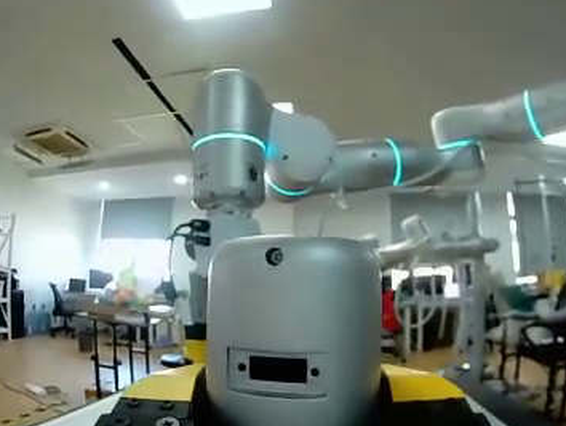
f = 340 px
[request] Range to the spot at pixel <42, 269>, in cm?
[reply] 434.7
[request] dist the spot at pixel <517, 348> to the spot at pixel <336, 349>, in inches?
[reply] 108.1
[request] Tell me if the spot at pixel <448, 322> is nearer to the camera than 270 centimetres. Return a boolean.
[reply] false
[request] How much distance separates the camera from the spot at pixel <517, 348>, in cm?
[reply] 195.6
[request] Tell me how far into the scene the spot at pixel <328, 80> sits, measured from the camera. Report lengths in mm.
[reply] 2713
